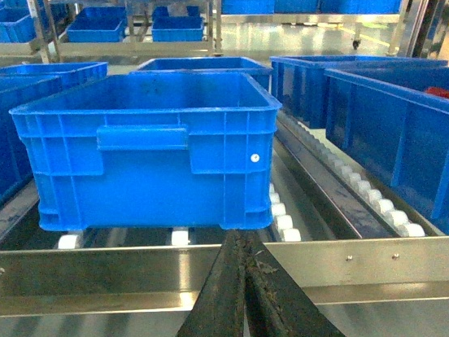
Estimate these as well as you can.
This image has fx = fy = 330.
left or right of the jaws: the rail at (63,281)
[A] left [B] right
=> A
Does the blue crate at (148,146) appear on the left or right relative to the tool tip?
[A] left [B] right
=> A
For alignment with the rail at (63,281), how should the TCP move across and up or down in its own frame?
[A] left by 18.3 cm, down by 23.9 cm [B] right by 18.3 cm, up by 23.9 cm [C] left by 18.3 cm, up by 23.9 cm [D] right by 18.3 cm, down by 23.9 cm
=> A
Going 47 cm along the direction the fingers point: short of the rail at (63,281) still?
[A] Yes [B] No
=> B
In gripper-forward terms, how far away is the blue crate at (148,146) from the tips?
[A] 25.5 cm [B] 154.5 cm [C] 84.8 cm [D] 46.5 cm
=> A
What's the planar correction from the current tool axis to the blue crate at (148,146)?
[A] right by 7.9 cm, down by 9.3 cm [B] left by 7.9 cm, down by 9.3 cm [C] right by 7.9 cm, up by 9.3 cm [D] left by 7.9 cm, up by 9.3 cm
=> B
